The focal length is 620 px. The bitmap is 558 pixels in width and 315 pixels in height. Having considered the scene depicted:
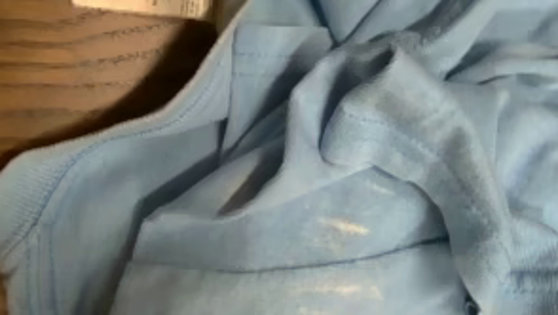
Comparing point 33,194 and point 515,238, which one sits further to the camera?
point 515,238

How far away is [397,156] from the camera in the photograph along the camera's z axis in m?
0.195

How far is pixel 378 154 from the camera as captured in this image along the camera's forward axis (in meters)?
0.194

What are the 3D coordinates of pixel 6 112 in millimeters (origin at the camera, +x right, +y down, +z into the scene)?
(-84, -14, 182)

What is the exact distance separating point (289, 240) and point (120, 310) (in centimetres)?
5.7

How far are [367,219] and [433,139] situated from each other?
0.033 m

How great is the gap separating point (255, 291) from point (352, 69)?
0.233 feet

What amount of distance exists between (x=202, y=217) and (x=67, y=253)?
0.047 meters

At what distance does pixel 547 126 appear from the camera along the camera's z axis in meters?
0.214

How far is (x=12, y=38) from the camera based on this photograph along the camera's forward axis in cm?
17.9

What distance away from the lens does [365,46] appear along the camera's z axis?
18.0 cm

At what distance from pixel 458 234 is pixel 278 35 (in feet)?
0.270

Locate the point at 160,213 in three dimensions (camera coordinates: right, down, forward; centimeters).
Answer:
(-3.6, 1.7, 18.4)

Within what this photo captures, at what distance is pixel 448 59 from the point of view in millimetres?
197

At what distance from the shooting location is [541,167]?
21.6cm

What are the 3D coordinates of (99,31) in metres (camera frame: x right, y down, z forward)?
(-0.056, -0.040, 0.189)

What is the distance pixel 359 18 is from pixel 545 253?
0.095m

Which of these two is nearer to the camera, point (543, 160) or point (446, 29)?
point (446, 29)

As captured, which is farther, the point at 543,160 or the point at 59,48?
the point at 543,160

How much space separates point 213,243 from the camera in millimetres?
186

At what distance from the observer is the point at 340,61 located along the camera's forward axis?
0.184 metres
